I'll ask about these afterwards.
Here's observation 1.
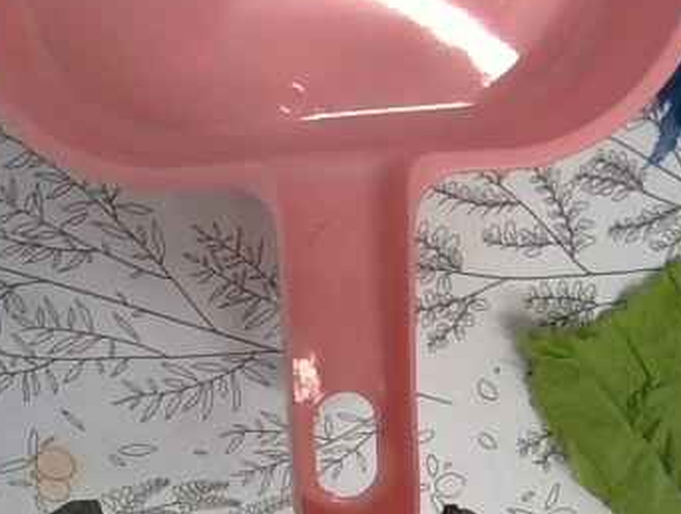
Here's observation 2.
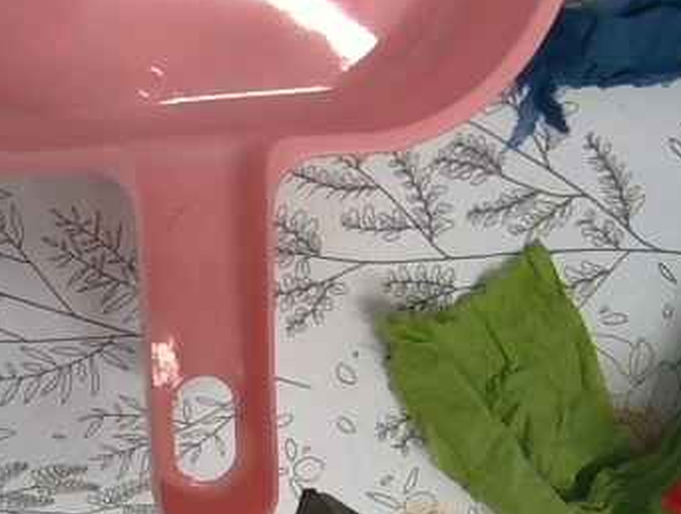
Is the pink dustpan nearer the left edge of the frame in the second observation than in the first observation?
yes

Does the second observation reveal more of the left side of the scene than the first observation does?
no

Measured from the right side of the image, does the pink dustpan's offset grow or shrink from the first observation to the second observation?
grow

